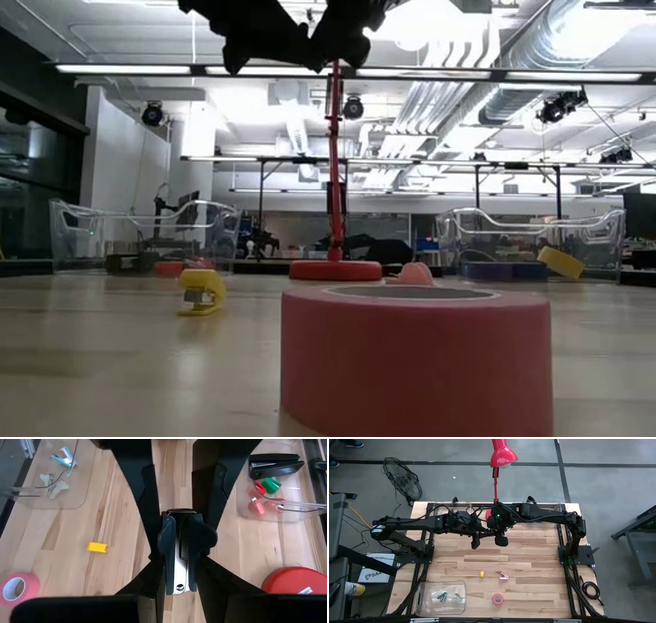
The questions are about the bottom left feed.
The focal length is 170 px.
1. Is the breadth of the black stapler @ 272,464 smaller than 30 millimetres? Reply YES or NO.
NO
2. what depth is the metal strip @ 178,559 at
No need to be exact.
98 millimetres
3. What is the distance between the camera and the black stapler @ 272,464? No need to be exact.
384 millimetres
